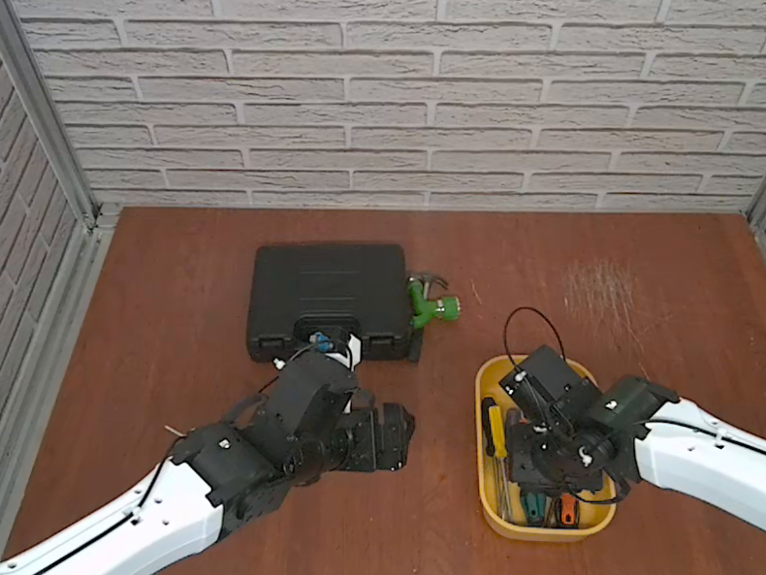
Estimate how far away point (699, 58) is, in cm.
104.4
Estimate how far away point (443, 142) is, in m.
1.162
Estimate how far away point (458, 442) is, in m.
0.966
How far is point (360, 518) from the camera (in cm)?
89.7
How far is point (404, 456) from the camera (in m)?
0.708
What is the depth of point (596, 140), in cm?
116.0
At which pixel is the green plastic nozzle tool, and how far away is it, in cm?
(425, 310), 106.6 cm
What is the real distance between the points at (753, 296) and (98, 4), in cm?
108.0
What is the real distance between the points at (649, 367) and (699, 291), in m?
0.184
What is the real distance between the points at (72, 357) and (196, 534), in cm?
61.8
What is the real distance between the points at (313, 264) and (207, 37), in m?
0.366
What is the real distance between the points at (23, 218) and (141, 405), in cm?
34.9
